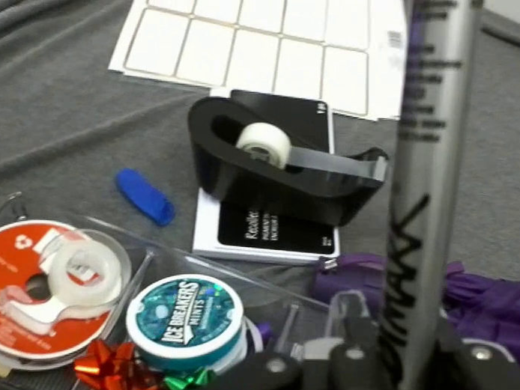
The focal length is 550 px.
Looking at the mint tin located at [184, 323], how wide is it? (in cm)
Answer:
7.6
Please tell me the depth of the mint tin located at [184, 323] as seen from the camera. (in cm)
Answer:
36.4
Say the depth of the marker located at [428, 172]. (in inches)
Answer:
4.7
